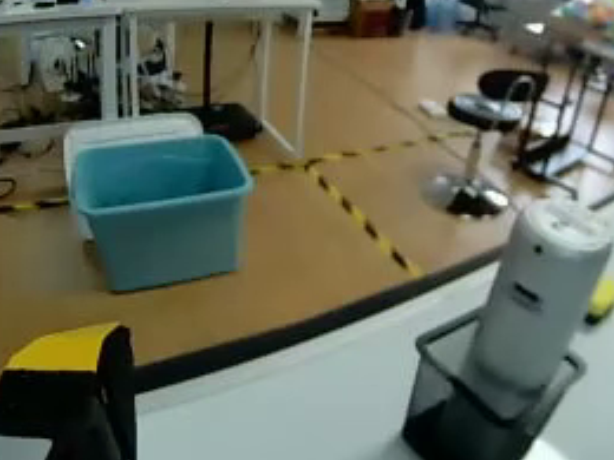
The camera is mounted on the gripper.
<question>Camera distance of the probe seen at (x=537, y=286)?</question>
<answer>0.20 m</answer>
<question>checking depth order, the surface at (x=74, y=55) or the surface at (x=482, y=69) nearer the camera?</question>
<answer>the surface at (x=74, y=55)</answer>
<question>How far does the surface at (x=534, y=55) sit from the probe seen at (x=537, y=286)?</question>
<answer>4.88 m</answer>
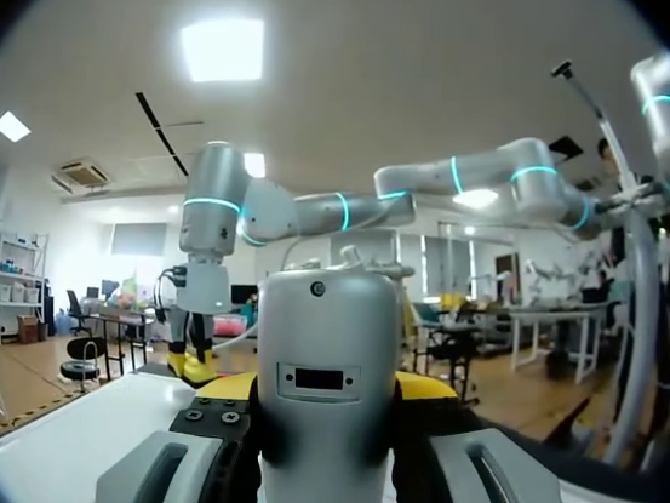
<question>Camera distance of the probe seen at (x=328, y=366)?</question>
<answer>0.07 m</answer>
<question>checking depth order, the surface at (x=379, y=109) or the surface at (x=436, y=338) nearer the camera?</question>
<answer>the surface at (x=379, y=109)</answer>
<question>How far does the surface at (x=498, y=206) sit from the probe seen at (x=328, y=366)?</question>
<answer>5.08 m</answer>
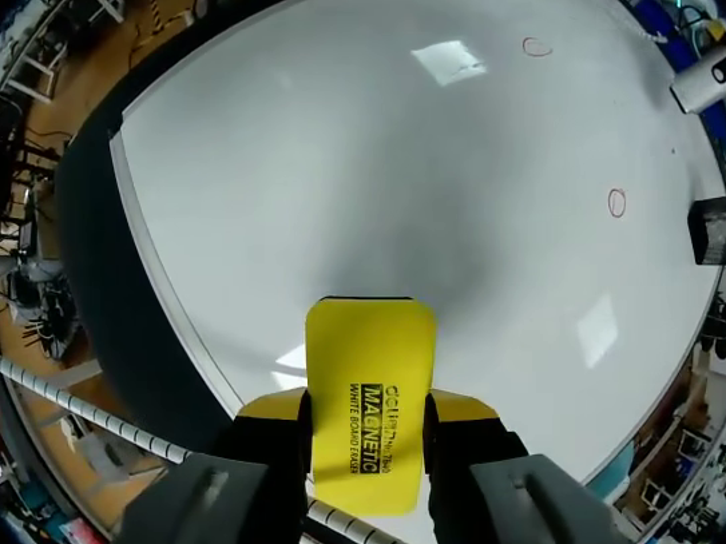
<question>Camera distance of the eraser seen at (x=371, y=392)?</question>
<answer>0.09 m</answer>
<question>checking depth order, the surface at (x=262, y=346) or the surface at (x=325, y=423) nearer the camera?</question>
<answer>the surface at (x=325, y=423)</answer>
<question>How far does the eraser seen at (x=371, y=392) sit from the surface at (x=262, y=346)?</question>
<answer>0.10 m</answer>
